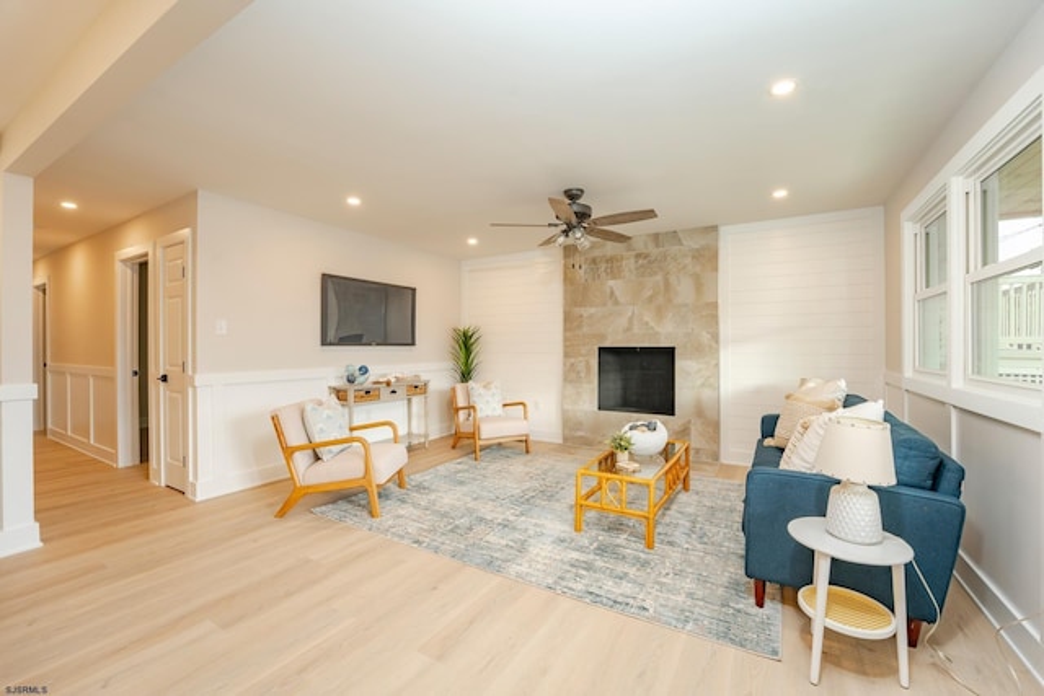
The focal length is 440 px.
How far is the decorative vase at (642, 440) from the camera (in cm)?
328.3
